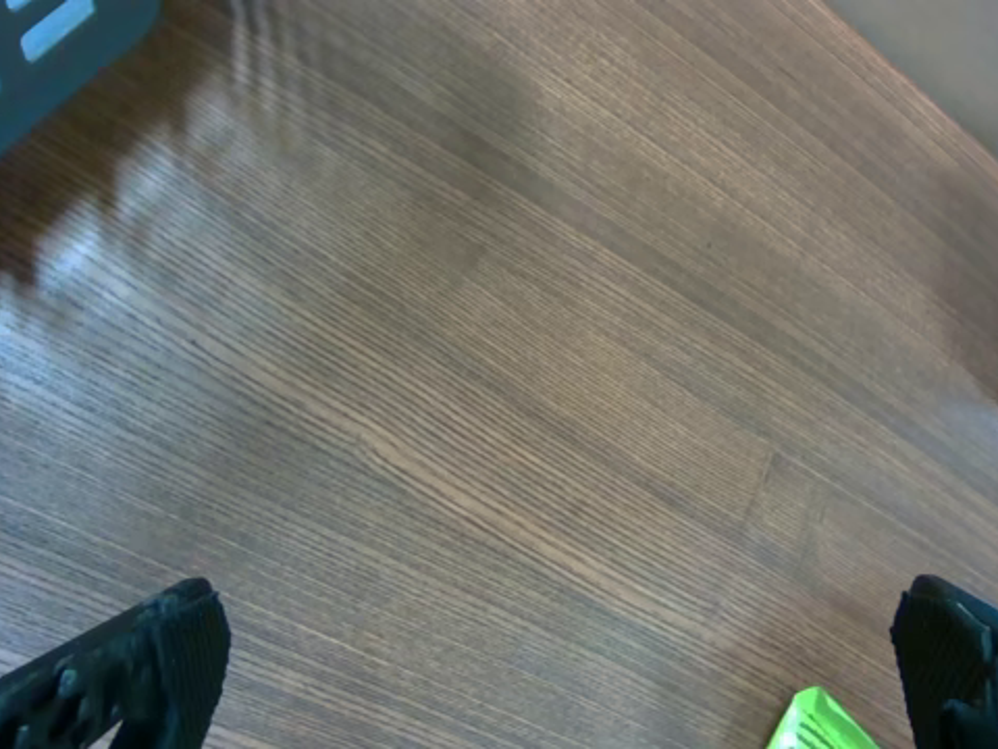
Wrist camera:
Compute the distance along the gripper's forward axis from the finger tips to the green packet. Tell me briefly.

4.5 inches more.

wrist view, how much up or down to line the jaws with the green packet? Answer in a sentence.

Move 6.6 inches down.

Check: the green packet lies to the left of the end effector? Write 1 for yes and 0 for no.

0

